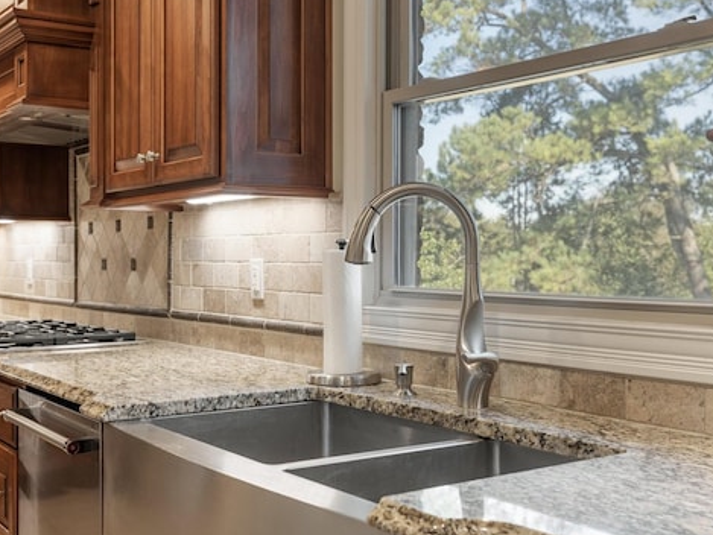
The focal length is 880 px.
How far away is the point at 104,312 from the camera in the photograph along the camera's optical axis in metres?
3.54

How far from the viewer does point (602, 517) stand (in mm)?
987

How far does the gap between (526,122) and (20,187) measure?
8.84ft

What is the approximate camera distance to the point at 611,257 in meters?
1.78

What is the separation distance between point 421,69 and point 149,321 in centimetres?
154

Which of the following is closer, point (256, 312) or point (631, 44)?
point (631, 44)

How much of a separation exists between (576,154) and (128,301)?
2054 mm

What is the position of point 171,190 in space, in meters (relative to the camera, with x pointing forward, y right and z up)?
(2.39, -0.51, 0.21)

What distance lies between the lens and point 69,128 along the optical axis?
3.39m

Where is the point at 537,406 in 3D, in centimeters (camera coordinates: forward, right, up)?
(176, 36, -27)

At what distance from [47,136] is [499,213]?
7.59 feet

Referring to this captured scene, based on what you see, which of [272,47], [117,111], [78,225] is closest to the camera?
[272,47]

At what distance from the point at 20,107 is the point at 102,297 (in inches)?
38.2

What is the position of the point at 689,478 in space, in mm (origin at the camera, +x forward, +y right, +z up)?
(1205, 444, -281)

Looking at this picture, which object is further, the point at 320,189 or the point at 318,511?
the point at 320,189

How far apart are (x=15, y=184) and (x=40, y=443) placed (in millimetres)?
2090

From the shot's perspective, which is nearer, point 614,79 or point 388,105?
point 614,79

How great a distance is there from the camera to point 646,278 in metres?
1.71

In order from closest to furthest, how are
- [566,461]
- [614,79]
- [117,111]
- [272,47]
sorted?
1. [566,461]
2. [614,79]
3. [272,47]
4. [117,111]

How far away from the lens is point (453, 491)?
1083 millimetres

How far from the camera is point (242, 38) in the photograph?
2.15 m

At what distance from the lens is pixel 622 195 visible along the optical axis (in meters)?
1.77

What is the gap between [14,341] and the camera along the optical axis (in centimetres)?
284
